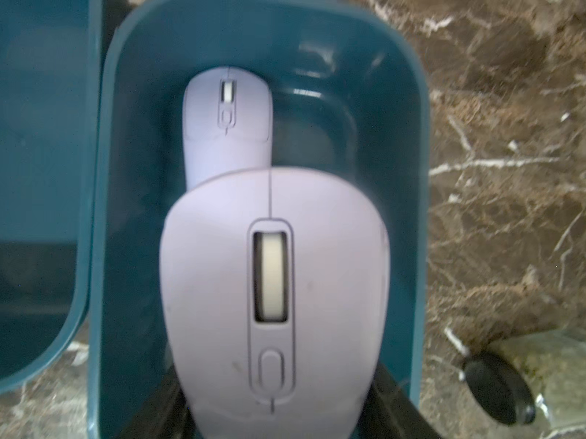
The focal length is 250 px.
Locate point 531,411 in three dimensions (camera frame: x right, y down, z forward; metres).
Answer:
(0.160, 0.121, 0.178)

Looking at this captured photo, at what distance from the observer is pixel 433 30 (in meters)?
0.214

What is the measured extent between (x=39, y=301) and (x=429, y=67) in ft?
1.106

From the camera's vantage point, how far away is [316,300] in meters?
0.059

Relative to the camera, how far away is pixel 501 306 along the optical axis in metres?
0.225

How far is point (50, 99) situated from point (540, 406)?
1.265 ft

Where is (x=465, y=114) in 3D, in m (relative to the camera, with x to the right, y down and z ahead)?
(0.145, -0.083, 0.219)

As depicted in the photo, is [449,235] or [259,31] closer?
[259,31]

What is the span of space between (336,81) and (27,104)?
0.692 ft

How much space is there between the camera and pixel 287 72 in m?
0.167

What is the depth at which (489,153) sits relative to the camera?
22.3cm

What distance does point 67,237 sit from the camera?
0.158 meters

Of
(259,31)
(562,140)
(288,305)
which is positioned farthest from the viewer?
(562,140)

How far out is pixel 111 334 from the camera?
0.112 m

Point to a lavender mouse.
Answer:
[270,295]

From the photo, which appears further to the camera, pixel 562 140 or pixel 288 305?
pixel 562 140

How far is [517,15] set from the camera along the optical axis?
229 mm

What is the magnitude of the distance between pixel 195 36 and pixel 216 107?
0.112ft
